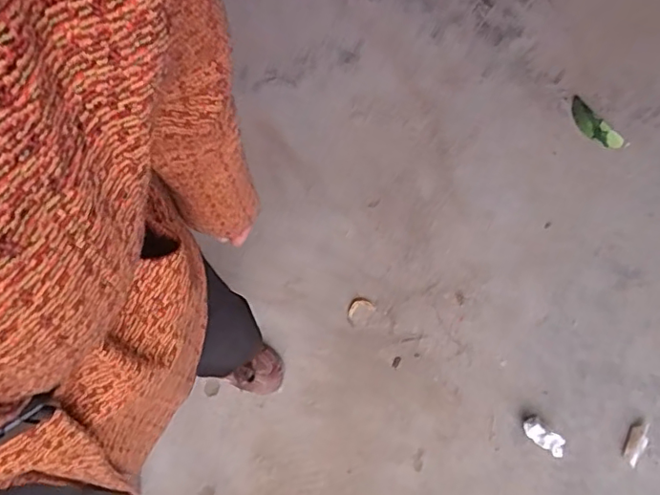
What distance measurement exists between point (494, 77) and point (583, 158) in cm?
28.7

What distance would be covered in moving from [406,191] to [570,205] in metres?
0.370

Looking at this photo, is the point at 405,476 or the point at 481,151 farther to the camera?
the point at 481,151

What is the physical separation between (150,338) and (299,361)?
0.749 metres

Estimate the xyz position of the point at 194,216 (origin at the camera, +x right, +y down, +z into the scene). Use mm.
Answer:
(-141, -32, 590)

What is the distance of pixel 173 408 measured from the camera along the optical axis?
60.1cm

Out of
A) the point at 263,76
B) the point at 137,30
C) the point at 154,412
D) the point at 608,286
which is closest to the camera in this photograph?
the point at 137,30

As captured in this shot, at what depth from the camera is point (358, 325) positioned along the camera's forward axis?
1197 millimetres

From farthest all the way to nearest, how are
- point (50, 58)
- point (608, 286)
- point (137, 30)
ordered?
1. point (608, 286)
2. point (137, 30)
3. point (50, 58)

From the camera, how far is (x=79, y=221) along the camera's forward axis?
9.30 inches

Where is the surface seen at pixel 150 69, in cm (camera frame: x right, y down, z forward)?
(-7.6, -7.6, 24.0)

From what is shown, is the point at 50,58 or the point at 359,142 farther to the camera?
the point at 359,142

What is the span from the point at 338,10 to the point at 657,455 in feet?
4.020

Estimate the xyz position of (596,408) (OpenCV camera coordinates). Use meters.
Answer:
(0.540, 0.326, 1.140)

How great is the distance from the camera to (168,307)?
18.09 inches

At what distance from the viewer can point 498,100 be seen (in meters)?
1.357

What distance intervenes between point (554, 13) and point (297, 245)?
0.920 metres

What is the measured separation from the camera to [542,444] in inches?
43.58

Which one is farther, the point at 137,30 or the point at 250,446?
the point at 250,446

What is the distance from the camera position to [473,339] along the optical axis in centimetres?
118.7

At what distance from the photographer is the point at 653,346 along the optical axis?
1182 millimetres

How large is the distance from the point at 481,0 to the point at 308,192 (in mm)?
710

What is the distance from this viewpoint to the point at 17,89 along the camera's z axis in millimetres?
182
